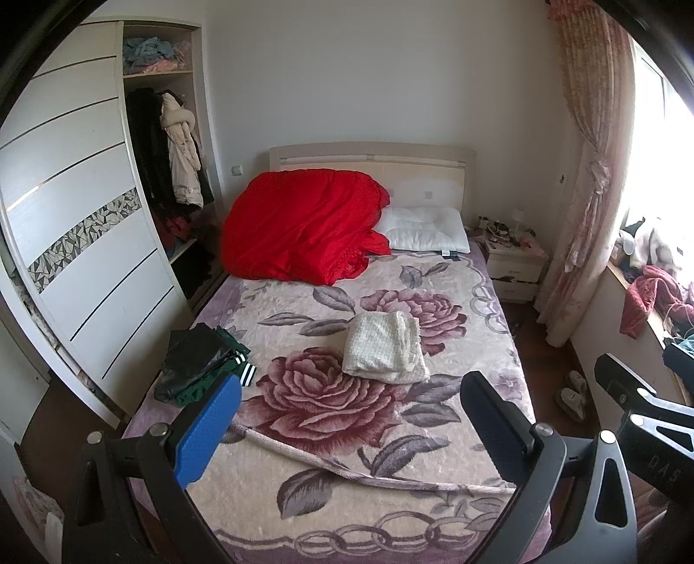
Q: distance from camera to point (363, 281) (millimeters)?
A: 1237 millimeters
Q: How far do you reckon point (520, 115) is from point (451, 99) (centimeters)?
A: 49.3 centimeters
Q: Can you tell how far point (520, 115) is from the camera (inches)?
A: 47.3 inches
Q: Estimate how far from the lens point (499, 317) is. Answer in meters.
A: 1.012 meters
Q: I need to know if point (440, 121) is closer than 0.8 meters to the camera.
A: nope
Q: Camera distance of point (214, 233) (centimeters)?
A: 187.2 centimeters
